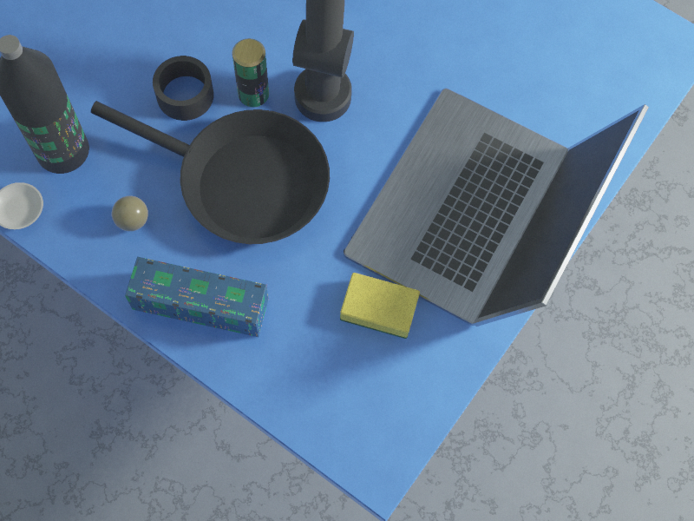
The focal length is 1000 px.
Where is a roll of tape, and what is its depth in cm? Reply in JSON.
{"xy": [180, 70], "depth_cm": 169.8}
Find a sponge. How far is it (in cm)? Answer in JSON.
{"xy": [379, 305], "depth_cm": 153.7}
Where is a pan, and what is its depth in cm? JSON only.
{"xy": [245, 173], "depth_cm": 164.8}
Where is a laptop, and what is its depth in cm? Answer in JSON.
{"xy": [486, 209], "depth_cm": 162.6}
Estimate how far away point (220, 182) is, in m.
1.640
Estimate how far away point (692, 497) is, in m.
2.119
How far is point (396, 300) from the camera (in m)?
1.541
